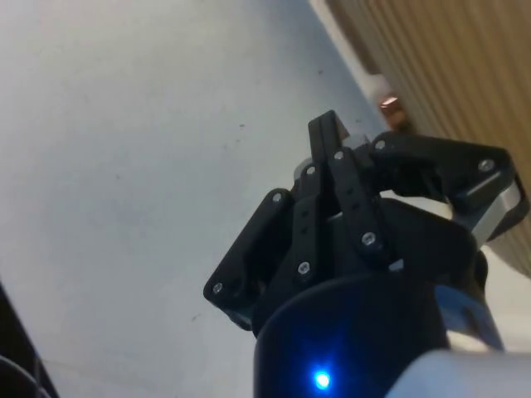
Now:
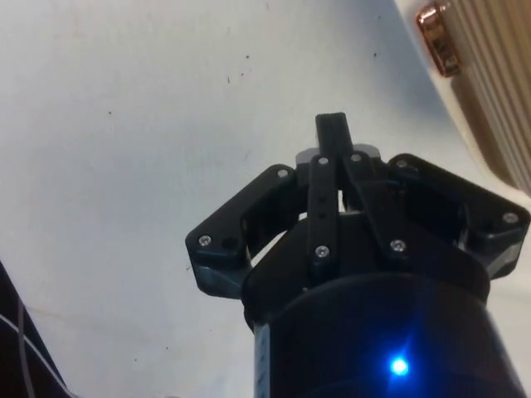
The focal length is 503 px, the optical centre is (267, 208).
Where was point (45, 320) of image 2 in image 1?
[59, 371]
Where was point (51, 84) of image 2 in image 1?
[66, 155]
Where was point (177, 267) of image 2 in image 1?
[184, 317]
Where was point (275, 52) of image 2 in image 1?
[267, 121]
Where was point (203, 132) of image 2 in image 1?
[205, 192]
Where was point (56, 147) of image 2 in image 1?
[70, 210]
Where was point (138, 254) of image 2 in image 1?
[147, 306]
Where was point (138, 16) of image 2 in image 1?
[143, 94]
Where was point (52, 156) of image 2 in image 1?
[67, 218]
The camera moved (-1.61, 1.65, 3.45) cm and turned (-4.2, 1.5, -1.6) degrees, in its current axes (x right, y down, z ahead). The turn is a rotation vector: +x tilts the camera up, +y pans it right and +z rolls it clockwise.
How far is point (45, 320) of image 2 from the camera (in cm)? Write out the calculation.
Same point in image 1: (59, 371)
Lens distortion: small
Without the rotation = (59, 371) rotated by (4.2, -1.5, 1.6) degrees = (44, 327)
Parallax in y = 327 - 320 = 7 px, too small to triangulate
Estimated depth ≈ 68.8 cm
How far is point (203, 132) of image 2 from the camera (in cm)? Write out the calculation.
Same point in image 1: (205, 192)
Lens distortion: small
Without the rotation = (205, 192) rotated by (4.2, -1.5, 1.6) degrees = (192, 153)
Parallax in y = 153 - 132 = 21 px
Pixels from centre = 153 - 208 = -55 px
Depth = (focal length · move down - pixels from centre · move ahead) / parallax = (503 · 1.65 - (-55) · 3.45) / 21 = (829.95 - (-189.75)) / 21 = 1019.7 / 21 = 48.6 cm
